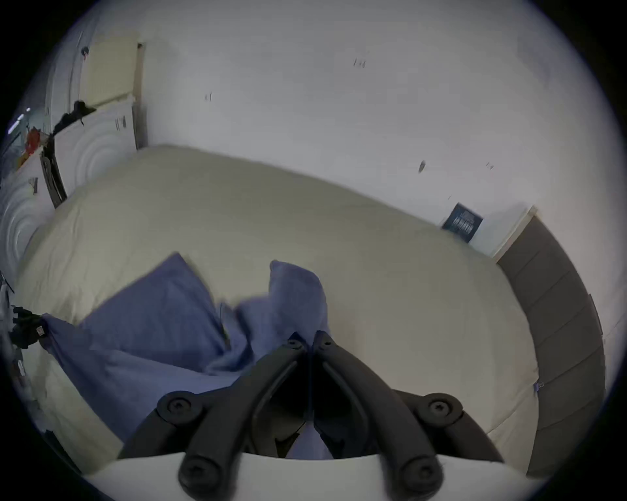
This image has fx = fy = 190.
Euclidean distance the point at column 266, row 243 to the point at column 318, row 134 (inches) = 19.3
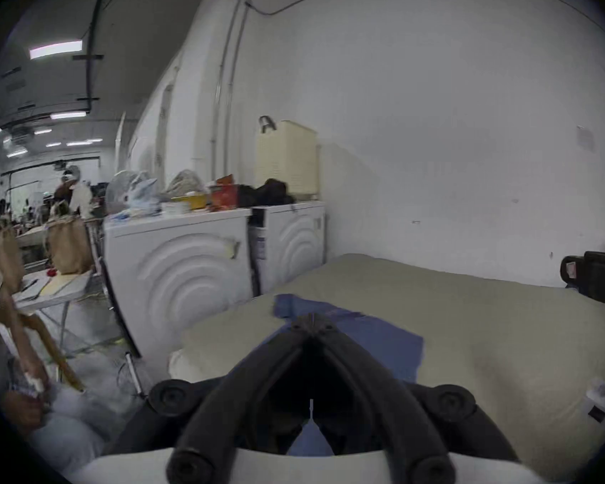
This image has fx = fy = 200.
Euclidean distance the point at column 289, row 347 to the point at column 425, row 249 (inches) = 50.1
